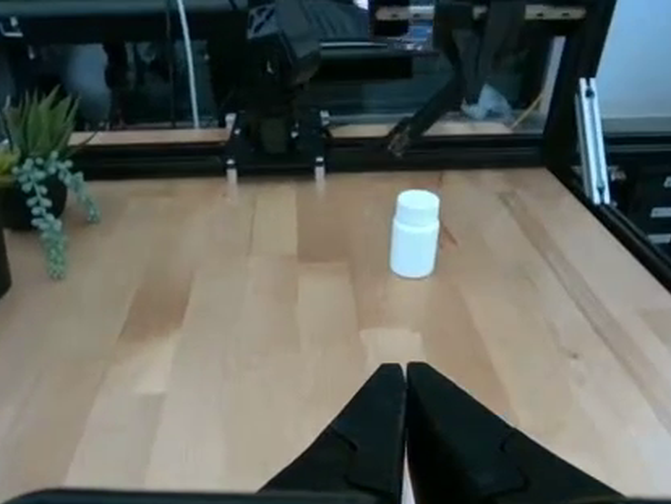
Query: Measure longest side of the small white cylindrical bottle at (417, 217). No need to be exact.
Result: approximately 3 inches
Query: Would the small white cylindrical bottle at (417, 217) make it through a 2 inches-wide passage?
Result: yes
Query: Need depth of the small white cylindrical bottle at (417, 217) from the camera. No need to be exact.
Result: approximately 17 inches
